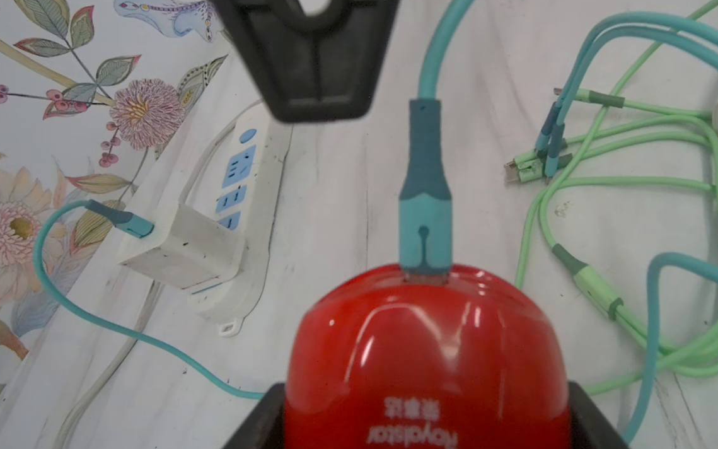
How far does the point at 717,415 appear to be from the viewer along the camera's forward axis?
149 mm

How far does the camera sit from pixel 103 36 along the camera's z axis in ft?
1.844

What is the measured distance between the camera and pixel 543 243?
21.8cm

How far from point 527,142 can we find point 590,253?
79 mm

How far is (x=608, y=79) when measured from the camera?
229 mm

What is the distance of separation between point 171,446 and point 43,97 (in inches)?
16.31

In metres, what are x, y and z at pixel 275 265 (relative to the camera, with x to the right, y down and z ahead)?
(-0.060, 0.027, 0.348)

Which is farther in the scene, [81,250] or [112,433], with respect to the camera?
[81,250]

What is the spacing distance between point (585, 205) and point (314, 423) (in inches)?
7.50

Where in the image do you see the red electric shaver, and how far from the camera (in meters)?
(428, 390), 0.068 meters

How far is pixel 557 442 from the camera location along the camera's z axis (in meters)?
0.072

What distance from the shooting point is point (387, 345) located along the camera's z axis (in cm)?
7.0

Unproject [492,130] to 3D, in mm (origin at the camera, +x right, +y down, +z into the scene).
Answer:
(90, -59, 270)

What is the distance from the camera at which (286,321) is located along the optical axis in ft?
1.030

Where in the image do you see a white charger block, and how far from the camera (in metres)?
(183, 239), 0.295 metres

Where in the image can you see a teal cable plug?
(423, 207)

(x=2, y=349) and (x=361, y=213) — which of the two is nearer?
(x=361, y=213)

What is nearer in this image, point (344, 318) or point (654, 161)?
point (344, 318)

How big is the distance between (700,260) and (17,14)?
2.172 ft

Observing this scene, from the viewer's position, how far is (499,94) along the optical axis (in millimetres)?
278
